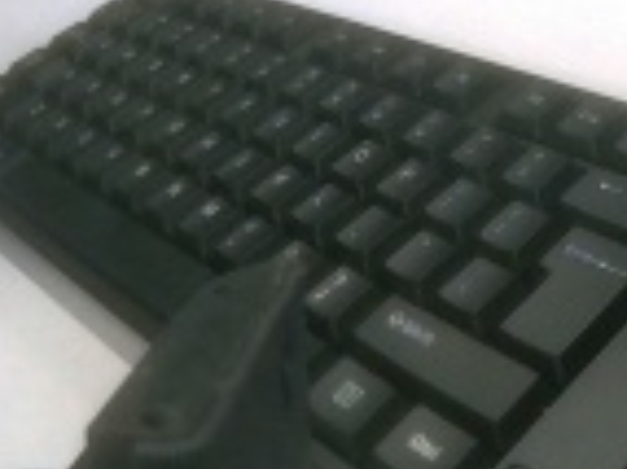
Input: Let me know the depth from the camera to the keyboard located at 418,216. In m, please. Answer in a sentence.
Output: The keyboard located at 418,216 lies at roughly 0.24 m from the camera.
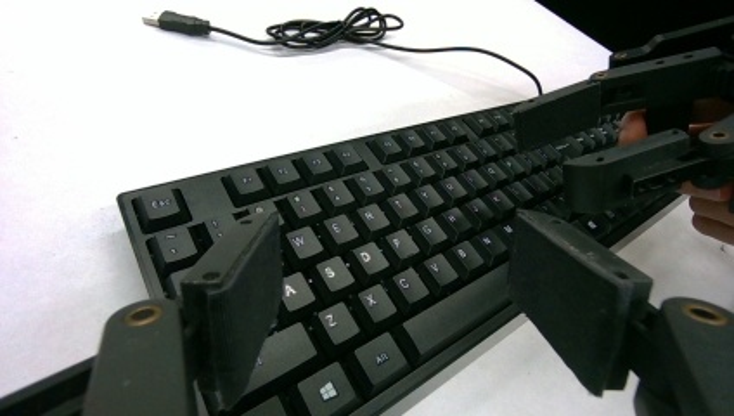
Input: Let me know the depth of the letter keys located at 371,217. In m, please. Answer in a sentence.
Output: The letter keys located at 371,217 lie at roughly 0.18 m from the camera.
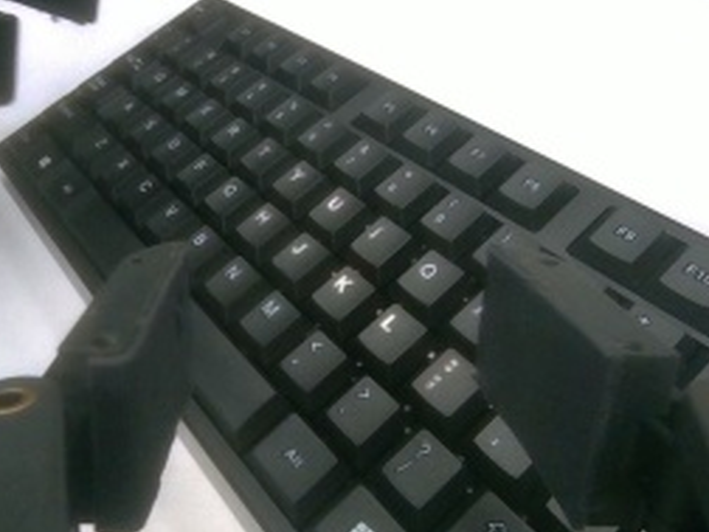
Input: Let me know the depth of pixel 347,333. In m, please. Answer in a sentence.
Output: Pixel 347,333 lies at roughly 0.17 m from the camera.
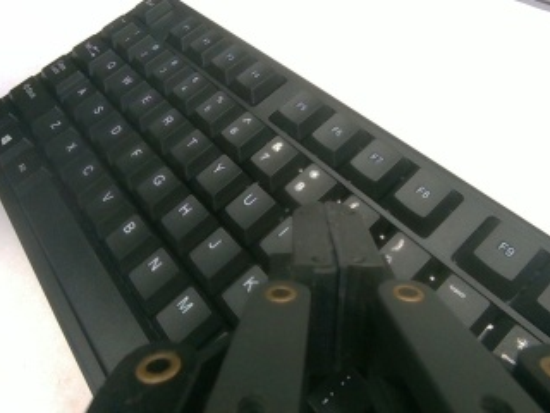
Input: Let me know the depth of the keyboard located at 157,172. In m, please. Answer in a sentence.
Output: The keyboard located at 157,172 lies at roughly 0.14 m from the camera.
